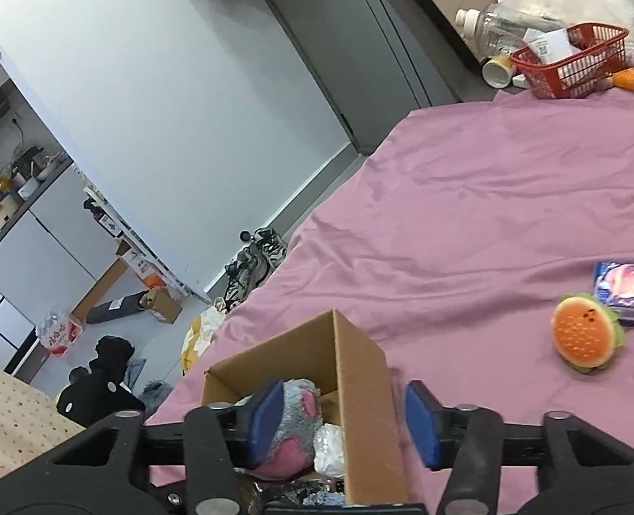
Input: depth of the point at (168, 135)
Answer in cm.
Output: About 136.2 cm.
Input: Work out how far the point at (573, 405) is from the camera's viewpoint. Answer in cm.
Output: About 25.3 cm.
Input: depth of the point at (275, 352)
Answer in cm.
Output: About 37.2 cm.
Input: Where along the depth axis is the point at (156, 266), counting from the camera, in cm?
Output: About 171.5 cm.
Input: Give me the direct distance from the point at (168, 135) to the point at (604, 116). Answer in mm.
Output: About 1298 mm.
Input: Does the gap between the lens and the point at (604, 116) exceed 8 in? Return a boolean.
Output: True
